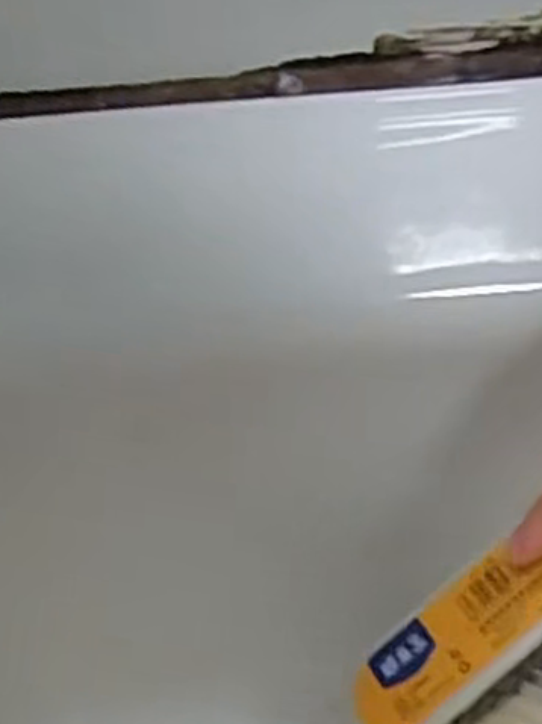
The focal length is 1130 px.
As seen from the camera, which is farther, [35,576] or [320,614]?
[320,614]

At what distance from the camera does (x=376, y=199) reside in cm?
39.1

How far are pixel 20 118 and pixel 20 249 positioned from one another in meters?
0.04

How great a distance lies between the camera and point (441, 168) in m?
0.39

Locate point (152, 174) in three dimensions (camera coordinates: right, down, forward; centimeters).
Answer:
(-3.9, -6.1, 38.2)

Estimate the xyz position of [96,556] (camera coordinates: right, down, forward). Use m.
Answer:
(-0.060, 0.066, 0.379)

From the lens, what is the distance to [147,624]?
391mm

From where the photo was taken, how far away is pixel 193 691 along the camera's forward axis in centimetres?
40.1

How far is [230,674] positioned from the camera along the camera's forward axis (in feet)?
1.33

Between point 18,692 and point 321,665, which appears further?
point 321,665

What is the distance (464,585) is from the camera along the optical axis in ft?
1.06

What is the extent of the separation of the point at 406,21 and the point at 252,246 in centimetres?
8.7

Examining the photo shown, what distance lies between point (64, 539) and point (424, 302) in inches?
5.69

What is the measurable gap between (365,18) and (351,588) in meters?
0.20

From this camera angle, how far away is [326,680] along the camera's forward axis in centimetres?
41.2

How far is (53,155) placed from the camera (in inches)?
14.86

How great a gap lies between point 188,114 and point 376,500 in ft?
0.48

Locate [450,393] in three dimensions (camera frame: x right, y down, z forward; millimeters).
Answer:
(61, 11, 385)

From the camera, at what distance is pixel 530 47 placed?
39.5cm

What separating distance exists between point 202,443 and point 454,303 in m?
0.10
